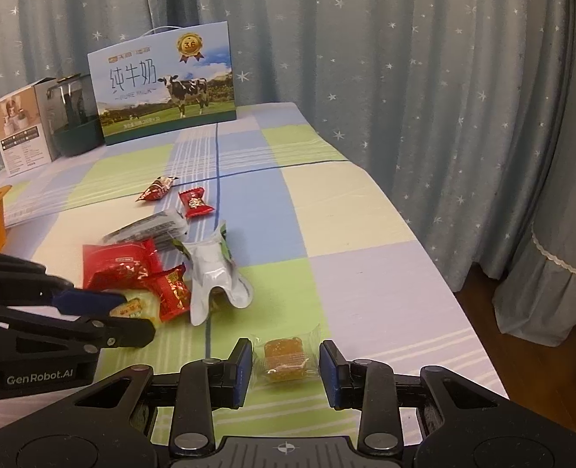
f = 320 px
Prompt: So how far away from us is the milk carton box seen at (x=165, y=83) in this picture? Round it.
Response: Approx. 54 cm.

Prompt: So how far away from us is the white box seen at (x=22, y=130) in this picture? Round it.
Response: Approx. 50 cm.

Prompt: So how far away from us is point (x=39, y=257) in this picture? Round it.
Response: Approx. 28 cm.

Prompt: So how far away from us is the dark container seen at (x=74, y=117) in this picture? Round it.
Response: Approx. 52 cm.

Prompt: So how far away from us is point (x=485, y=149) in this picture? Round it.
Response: Approx. 88 cm.

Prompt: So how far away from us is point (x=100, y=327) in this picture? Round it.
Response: Approx. 15 cm.

